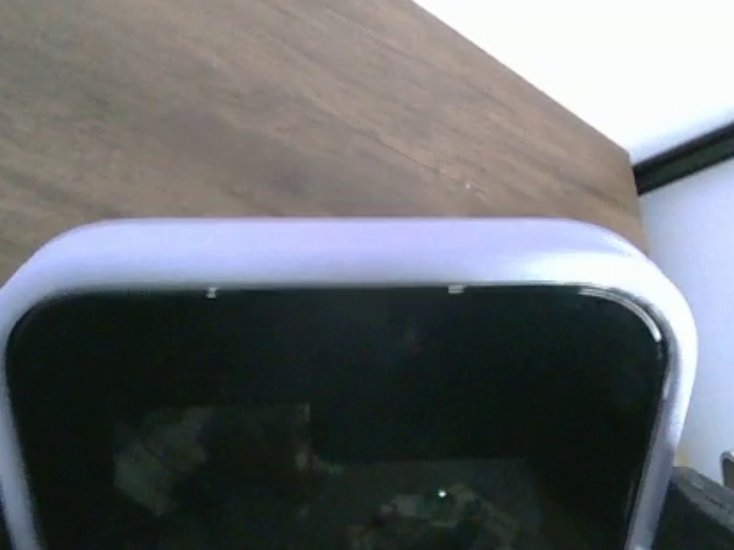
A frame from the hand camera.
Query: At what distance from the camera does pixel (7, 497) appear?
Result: About 7.8 cm
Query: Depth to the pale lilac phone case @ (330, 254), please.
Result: About 7.0 cm
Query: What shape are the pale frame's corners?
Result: The pale frame's corners are rounded.
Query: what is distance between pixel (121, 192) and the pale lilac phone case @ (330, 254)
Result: About 30.8 cm
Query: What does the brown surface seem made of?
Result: Wood or wood-look laminate
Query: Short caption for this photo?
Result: Pale-rimmed dark object by a wooden surface
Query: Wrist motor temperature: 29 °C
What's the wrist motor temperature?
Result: The wrist motor temperature is 29 °C.
